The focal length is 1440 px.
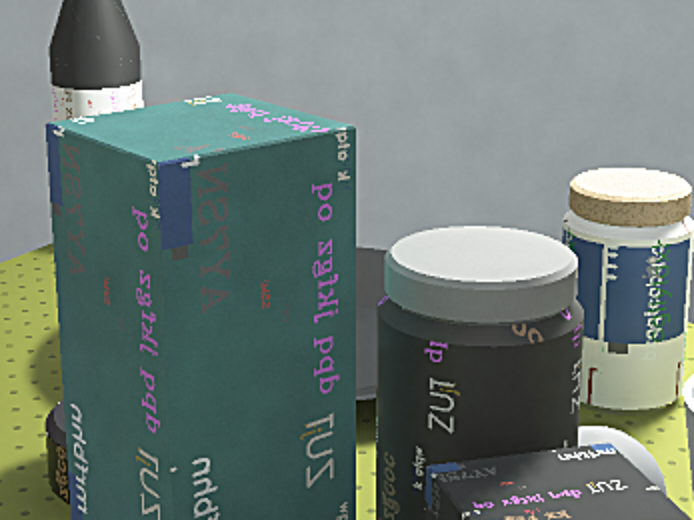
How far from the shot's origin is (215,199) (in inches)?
16.42

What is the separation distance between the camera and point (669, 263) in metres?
0.695

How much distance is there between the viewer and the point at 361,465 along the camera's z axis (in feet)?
2.196

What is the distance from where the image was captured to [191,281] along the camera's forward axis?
0.419 meters

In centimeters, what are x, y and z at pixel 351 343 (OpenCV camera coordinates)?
(0.1, 2.7, 46.6)

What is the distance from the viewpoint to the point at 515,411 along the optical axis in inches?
18.35

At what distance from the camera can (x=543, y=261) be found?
476mm

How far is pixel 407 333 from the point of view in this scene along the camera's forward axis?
468 millimetres

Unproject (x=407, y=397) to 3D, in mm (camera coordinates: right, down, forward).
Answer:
(20, 45, 475)

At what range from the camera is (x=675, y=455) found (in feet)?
2.233

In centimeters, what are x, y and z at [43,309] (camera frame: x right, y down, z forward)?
(-18.5, 3.0, 86.8)

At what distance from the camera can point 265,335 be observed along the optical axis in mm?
442
